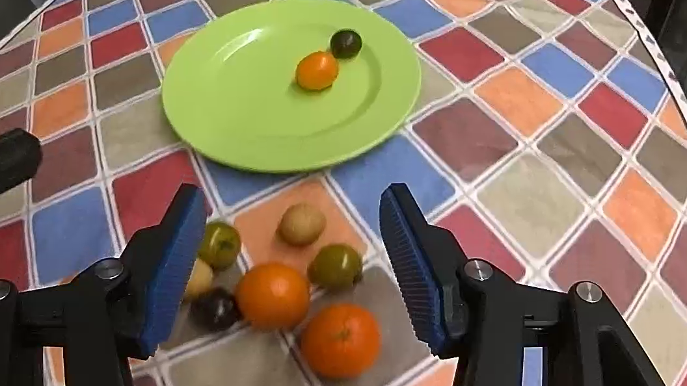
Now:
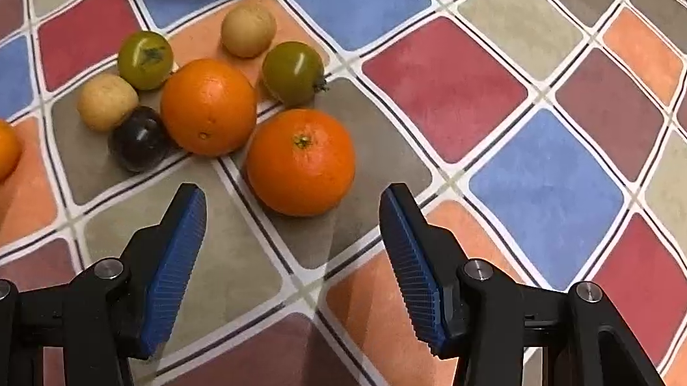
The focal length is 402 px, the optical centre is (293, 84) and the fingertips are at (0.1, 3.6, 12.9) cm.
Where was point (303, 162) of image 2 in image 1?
[343, 347]
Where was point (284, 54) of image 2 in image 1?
[332, 255]
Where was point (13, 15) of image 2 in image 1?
[85, 160]
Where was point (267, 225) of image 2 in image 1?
[313, 379]
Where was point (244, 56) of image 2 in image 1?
[298, 244]
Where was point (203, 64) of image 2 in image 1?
[271, 268]
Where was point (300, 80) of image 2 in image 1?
[343, 275]
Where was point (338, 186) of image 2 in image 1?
[367, 362]
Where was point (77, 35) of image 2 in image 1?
[150, 198]
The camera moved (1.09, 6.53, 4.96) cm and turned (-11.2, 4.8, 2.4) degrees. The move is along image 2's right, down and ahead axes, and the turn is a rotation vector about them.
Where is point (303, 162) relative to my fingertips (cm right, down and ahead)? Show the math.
Match in image 1: (343, 347)
Lens distortion: too large to triangulate
Depth ≈ 13.5 cm
Right of the camera = (x − centre x) × depth / focal length = (303 − 293) × 13.5 / 402 = 0.3 cm
Down from the camera = (y − centre y) × depth / focal length = (162 − 84) × 13.5 / 402 = 2.6 cm
Offset = (right, down, depth) − fingertips = (0.3, 2.6, 13.5) − (0.1, 3.6, 12.9) = (0.2, -1.0, 0.6) cm
Between the fingers? maybe
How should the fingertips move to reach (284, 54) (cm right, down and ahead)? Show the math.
Match in image 1: (332, 255)
Lens distortion: too large to triangulate
Depth ≈ 17.4 cm
Right of the camera = (x − centre x) × depth / focal length = (284 − 293) × 17.4 / 402 = -0.4 cm
Down from the camera = (y − centre y) × depth / focal length = (54 − 84) × 17.4 / 402 = -1.3 cm
Offset = (right, down, depth) − fingertips = (-0.4, -1.3, 17.4) − (0.1, 3.6, 12.9) = (-0.5, -4.9, 4.5) cm
Between the fingers? no
